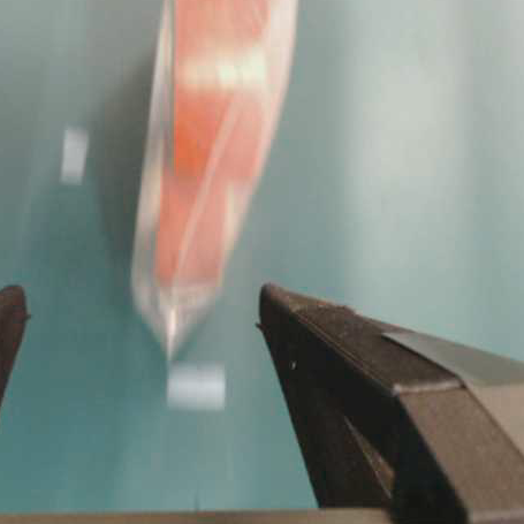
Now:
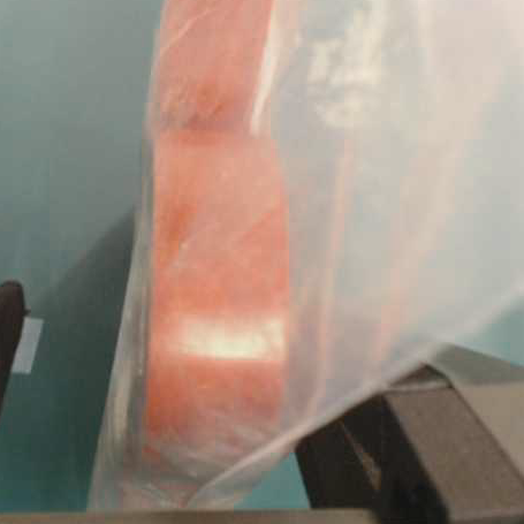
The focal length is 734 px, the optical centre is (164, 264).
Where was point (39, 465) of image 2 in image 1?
[97, 283]
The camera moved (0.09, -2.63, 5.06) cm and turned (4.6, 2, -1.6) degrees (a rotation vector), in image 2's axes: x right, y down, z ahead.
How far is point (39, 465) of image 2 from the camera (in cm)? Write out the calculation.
Same point in image 1: (97, 283)
Lens distortion: small
Corrected for the turn = (97, 283) rotated by (-4.6, -2, 1.6) degrees = (69, 340)
Shift in y = 340 − 465 = -125 px
Pixels from centre = 340 − 264 = 76 px
Depth = (focal length × move down − pixels from centre × move ahead) / shift = (734 × (-2.63) − 76 × 5.06) / (-125) = (-1930.42 − 384.56) / (-125) = -2314.98 / (-125) = 18.5 cm
